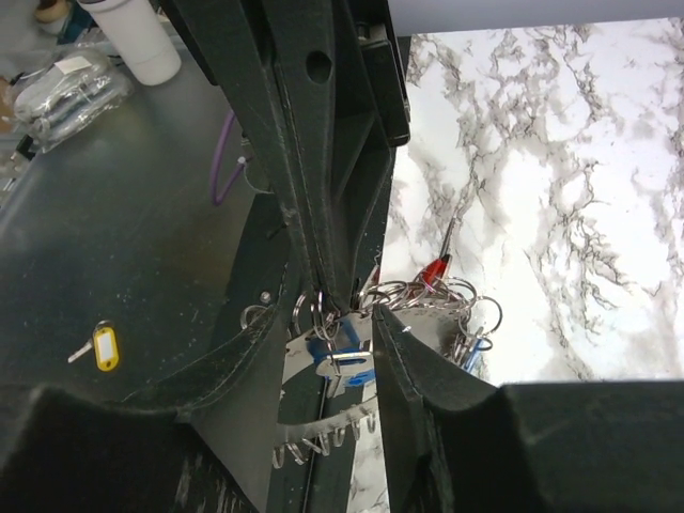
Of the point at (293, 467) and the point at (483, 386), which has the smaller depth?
point at (483, 386)
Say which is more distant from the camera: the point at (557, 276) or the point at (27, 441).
point at (557, 276)
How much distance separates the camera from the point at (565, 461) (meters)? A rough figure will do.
0.03
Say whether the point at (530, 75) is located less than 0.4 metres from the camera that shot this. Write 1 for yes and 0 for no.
0
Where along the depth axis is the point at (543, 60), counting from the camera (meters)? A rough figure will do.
0.54
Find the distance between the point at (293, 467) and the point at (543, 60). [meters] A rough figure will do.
0.56
